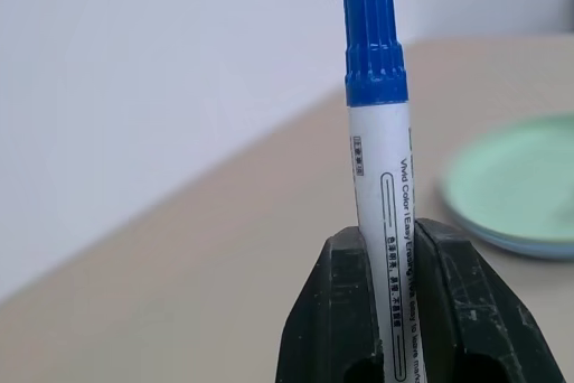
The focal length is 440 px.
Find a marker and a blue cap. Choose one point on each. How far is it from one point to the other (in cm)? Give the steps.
Marker: at (377, 89), depth ≈ 8.6 cm
Blue cap: at (374, 52), depth ≈ 8.6 cm
Offset in the image plane ≈ 0.7 cm
Depth offset = 8.6 - 8.6 = 0.0 cm
Straight-line distance = sqrt(offset in the image plane^2 + depth offset^2) = sqrt(0.7^2 + 0.0^2) = 0.7 cm
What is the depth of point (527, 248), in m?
0.304
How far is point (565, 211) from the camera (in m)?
0.335
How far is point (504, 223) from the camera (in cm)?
34.3
